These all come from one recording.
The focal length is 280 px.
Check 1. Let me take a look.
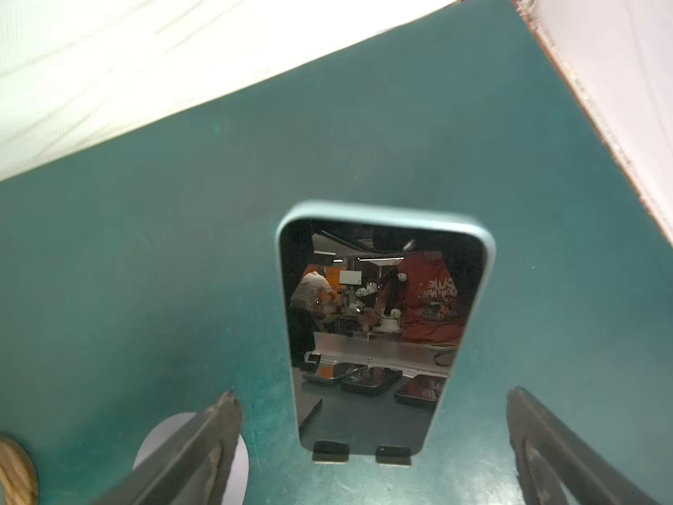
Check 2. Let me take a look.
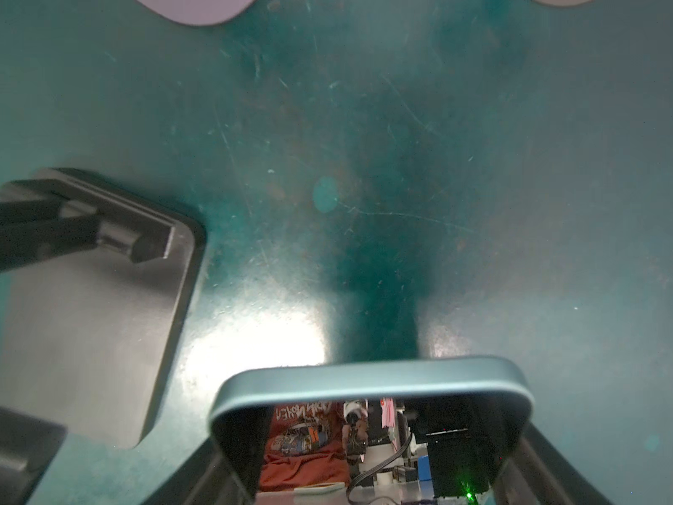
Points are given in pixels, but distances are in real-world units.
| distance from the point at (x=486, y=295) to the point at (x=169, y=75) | 16.9 cm |
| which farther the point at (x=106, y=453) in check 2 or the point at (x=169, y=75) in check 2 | the point at (x=106, y=453) in check 2 |
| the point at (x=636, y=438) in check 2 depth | 13.4 cm |
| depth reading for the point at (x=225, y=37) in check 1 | 25.8 cm |
